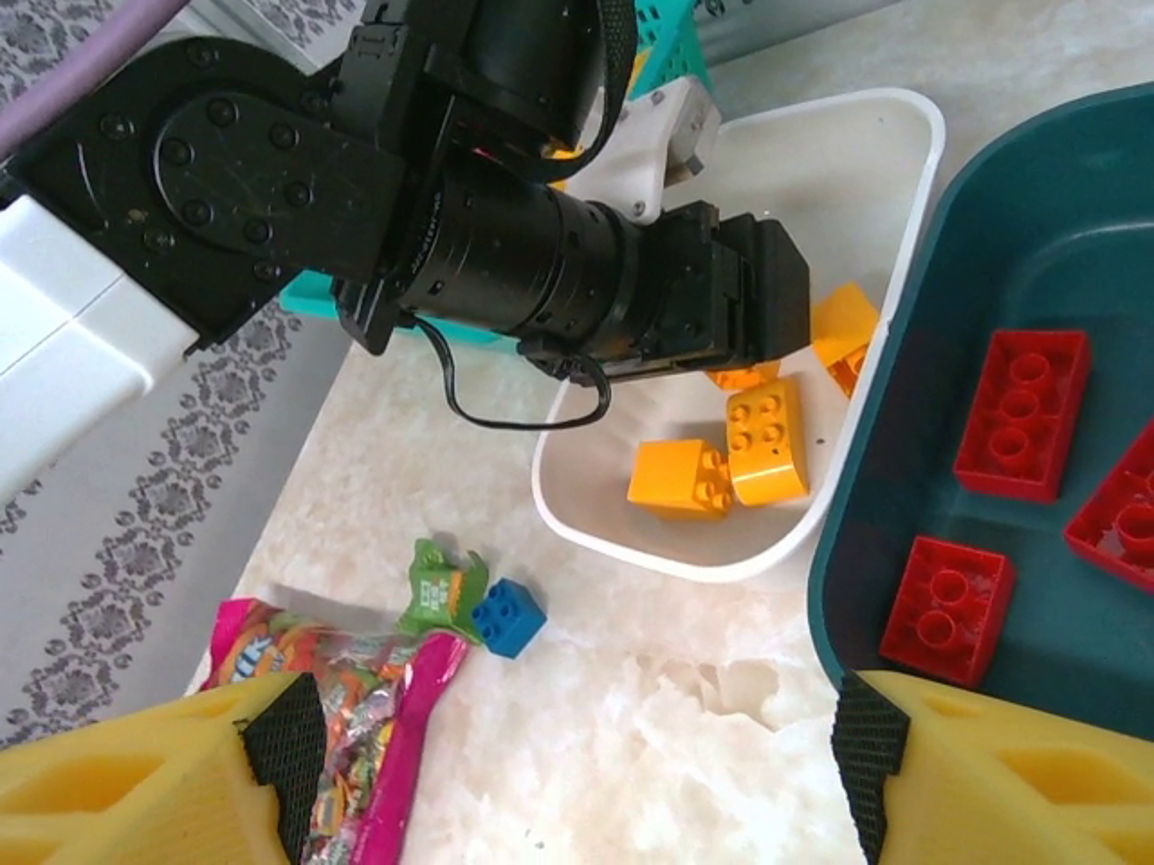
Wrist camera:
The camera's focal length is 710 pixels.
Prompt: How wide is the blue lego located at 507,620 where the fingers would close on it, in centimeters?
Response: 3.5 cm

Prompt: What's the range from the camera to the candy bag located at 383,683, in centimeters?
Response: 42.7 cm

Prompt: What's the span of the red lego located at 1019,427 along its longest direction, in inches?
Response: 2.6 in

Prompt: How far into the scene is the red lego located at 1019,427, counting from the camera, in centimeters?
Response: 26.6 cm

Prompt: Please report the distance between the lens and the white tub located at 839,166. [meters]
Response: 0.371 m

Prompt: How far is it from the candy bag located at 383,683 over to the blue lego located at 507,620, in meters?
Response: 0.097 m

